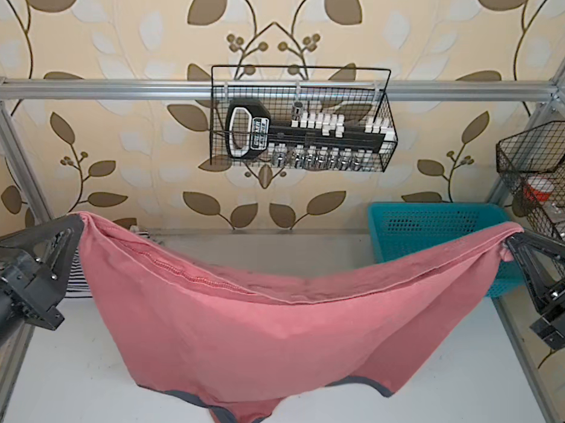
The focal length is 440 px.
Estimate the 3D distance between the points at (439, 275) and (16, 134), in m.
0.990
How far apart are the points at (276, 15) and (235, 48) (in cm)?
9.7
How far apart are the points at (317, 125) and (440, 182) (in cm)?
48.0
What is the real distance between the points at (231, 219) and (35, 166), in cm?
51.7
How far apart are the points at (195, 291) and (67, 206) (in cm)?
90.7
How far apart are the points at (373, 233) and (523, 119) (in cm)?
40.8
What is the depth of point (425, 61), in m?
0.899
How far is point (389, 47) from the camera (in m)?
0.880
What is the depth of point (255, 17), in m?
0.841
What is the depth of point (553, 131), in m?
0.938
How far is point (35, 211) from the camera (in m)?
1.176
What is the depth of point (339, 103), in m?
0.953
